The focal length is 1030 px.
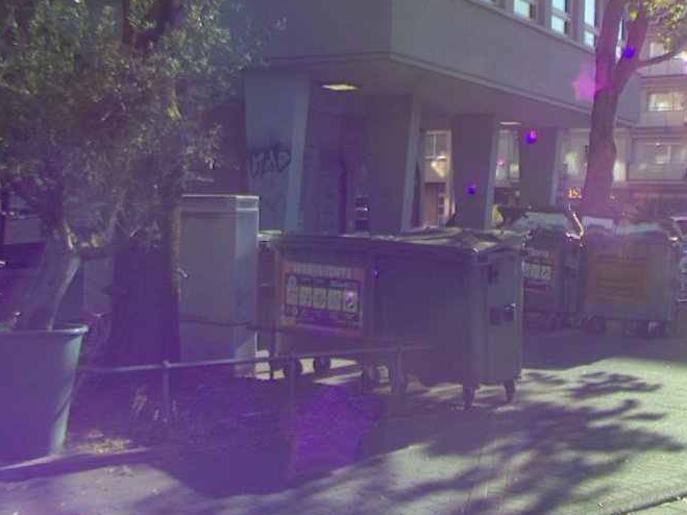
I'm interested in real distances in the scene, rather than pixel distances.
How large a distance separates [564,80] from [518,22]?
9.06ft

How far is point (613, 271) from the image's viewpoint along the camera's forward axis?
43.7 ft

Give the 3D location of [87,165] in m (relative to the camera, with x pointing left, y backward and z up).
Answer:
(1.52, -6.27, 0.53)

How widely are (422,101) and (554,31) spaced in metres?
3.41

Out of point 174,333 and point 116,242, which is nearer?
point 116,242

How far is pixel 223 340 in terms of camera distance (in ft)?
30.6

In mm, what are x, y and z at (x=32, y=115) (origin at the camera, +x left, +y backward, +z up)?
(1697, -5776, 753)

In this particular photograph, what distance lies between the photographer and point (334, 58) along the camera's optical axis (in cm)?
1824

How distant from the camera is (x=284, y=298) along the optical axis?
373 inches

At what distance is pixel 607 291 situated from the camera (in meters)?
13.4

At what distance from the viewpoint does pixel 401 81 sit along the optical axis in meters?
21.0

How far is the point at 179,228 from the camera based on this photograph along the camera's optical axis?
802 centimetres

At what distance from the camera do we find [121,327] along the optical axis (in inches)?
312

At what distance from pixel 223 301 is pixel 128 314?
59.9 inches

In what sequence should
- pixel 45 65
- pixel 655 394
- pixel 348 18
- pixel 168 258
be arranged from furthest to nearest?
pixel 348 18 > pixel 655 394 > pixel 168 258 > pixel 45 65

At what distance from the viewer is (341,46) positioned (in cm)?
1804

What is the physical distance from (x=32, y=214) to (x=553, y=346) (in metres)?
7.18

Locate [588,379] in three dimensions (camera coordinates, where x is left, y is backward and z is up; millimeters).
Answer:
(-2267, -9463, -1090)

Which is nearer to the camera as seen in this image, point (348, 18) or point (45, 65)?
point (45, 65)

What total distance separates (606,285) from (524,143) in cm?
1688

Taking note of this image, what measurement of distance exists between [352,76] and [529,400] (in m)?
13.0

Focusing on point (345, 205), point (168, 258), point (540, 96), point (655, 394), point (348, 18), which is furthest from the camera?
point (345, 205)

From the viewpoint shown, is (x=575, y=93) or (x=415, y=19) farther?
(x=575, y=93)
